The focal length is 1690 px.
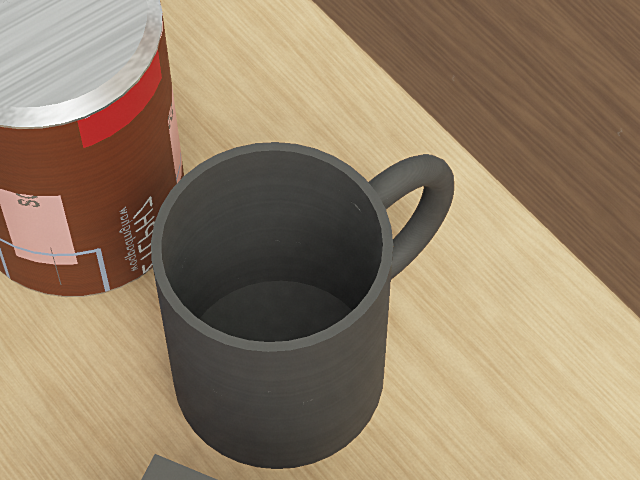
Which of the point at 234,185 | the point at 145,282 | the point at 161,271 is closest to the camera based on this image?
the point at 161,271

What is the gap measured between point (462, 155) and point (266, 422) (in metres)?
0.142

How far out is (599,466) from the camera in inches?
21.38

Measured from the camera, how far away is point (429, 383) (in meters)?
0.558

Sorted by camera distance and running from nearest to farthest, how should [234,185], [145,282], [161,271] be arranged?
1. [161,271]
2. [234,185]
3. [145,282]

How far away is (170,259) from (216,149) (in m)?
0.103

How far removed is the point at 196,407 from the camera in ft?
1.729

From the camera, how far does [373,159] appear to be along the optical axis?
602 millimetres

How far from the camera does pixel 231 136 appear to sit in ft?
1.993

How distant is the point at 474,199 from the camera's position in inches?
23.38

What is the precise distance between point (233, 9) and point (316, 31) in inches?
1.29

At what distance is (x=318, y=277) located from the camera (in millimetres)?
565

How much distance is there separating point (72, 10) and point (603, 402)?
0.213 m

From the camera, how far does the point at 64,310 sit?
0.572 metres

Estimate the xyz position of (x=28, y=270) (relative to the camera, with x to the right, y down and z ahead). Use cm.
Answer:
(-9.6, 1.0, 55.8)

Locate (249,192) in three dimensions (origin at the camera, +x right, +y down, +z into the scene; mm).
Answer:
(-22, -15, 522)

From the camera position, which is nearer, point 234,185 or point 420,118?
point 234,185

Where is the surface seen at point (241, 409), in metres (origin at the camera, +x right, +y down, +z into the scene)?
(-0.023, 0.051, 0.507)

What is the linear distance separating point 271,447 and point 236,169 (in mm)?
89

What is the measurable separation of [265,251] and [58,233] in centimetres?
6.8

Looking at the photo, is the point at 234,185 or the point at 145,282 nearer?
the point at 234,185

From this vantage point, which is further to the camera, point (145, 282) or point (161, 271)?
point (145, 282)

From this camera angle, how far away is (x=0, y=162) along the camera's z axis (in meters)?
0.501
